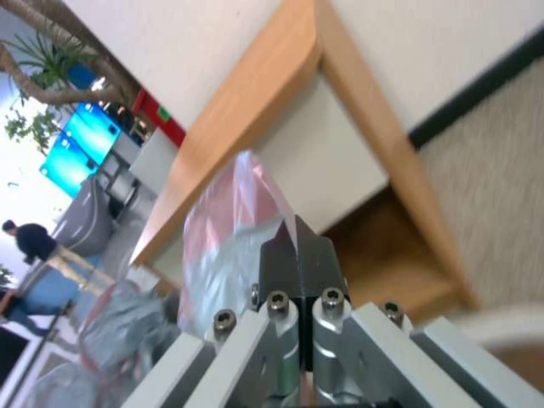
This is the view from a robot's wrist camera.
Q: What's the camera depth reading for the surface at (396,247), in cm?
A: approx. 55.4 centimetres
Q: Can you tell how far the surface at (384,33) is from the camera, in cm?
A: approx. 61.0 centimetres
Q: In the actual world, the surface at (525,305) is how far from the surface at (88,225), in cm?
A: approx. 518.6 centimetres
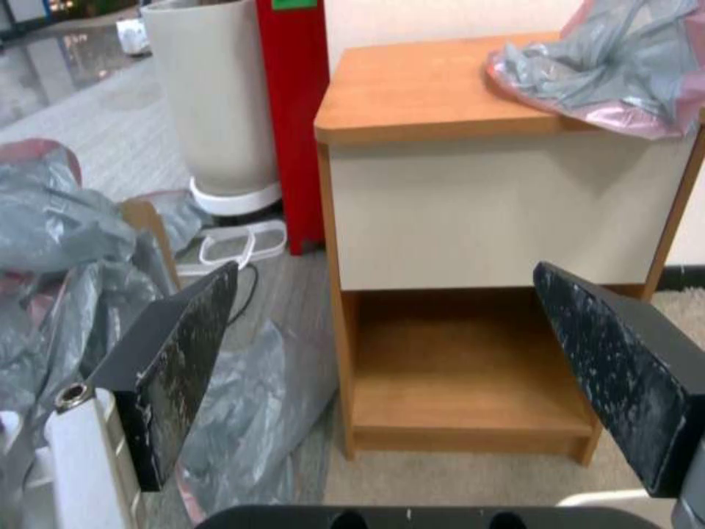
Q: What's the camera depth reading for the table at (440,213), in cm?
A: approx. 39.7 centimetres
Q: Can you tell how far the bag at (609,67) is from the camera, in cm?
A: approx. 35.5 centimetres
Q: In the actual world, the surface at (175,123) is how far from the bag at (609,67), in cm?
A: approx. 98.7 centimetres
